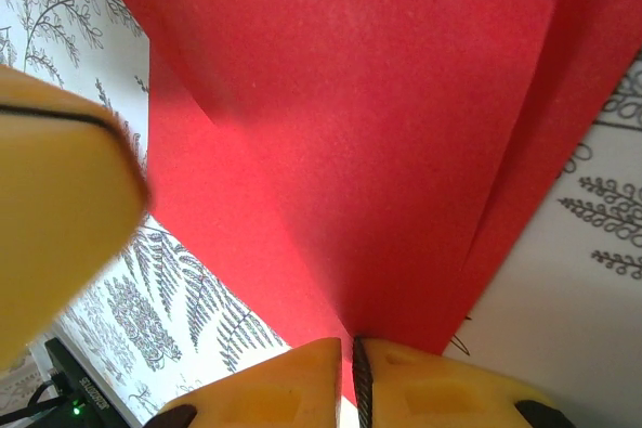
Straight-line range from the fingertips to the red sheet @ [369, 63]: 63 mm.
